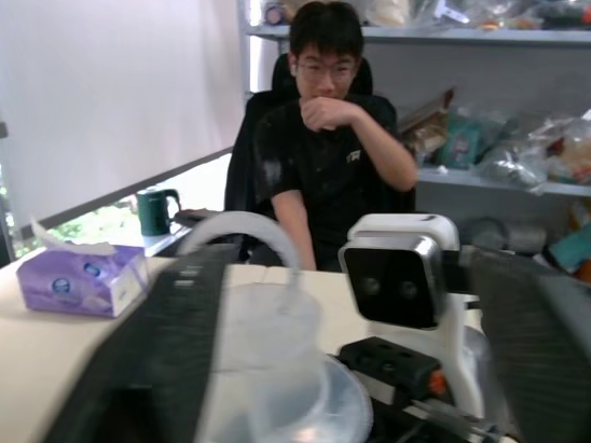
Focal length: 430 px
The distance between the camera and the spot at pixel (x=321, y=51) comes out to 35.9 inches.
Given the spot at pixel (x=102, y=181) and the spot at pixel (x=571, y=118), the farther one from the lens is the spot at pixel (x=571, y=118).
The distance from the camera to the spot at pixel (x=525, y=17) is 48.2 inches.
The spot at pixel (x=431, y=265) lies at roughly 6.7 inches from the camera.
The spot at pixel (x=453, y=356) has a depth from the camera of 7.3 inches.
